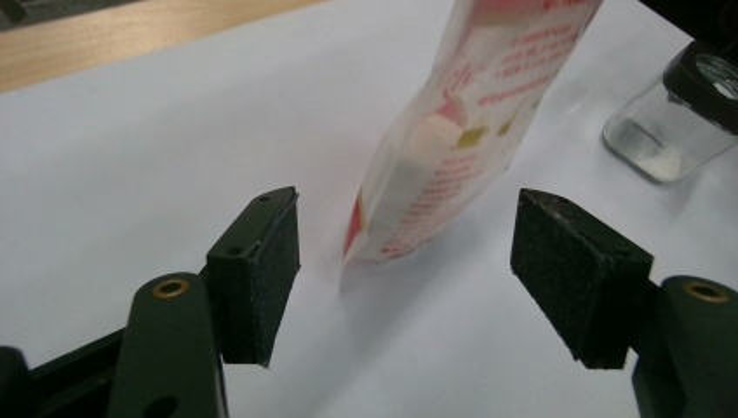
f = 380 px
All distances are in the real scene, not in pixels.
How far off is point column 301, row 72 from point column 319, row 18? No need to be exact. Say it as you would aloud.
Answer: seven centimetres
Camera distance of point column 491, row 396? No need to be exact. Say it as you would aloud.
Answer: twenty centimetres
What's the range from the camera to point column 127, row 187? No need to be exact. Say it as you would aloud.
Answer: twenty-one centimetres
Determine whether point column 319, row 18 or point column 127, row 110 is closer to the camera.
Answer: point column 127, row 110
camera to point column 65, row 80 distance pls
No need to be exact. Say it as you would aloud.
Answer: twenty-four centimetres
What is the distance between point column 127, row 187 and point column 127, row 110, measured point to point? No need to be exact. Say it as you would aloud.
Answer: six centimetres
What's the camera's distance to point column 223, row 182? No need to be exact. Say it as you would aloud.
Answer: twenty-three centimetres
